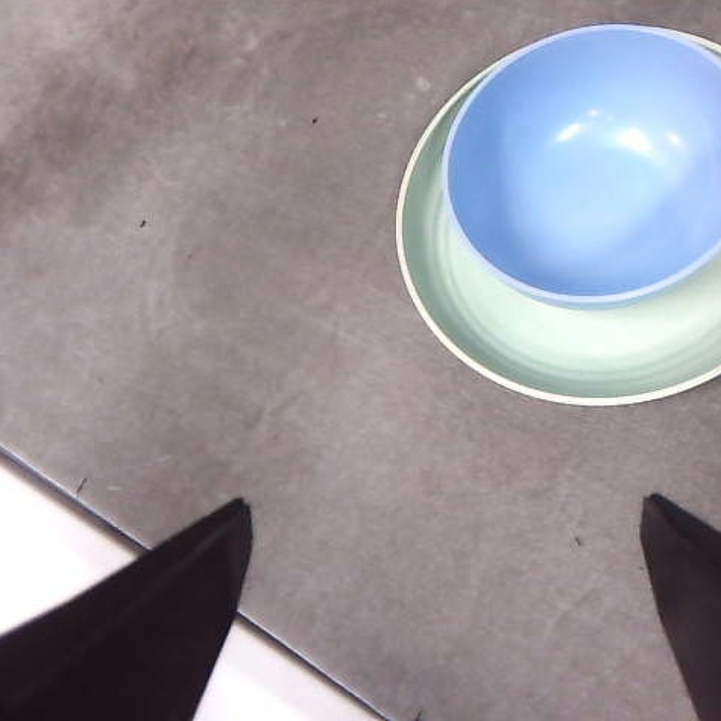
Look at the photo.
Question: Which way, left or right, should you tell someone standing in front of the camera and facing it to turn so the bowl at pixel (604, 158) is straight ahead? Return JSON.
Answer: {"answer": "left"}

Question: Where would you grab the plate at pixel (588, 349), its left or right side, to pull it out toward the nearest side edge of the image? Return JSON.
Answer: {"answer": "right"}

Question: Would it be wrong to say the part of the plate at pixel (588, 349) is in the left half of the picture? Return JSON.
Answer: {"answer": "yes"}

